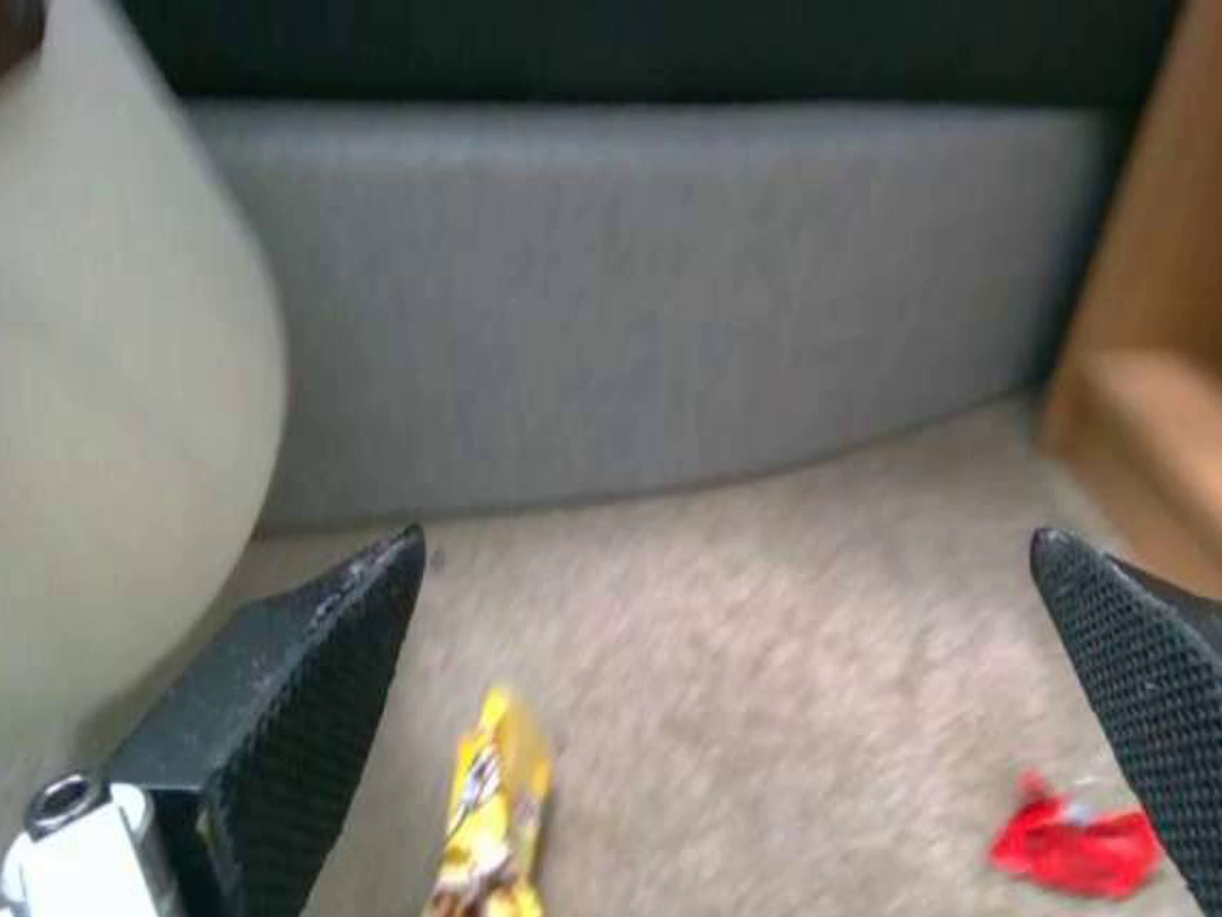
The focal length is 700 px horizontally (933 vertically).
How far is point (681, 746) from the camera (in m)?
0.398
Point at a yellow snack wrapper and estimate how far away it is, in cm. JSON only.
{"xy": [489, 860], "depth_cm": 29.0}
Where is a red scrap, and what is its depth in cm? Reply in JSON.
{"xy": [1076, 845], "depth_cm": 35.7}
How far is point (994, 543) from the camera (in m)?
0.510
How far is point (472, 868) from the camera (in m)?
0.287
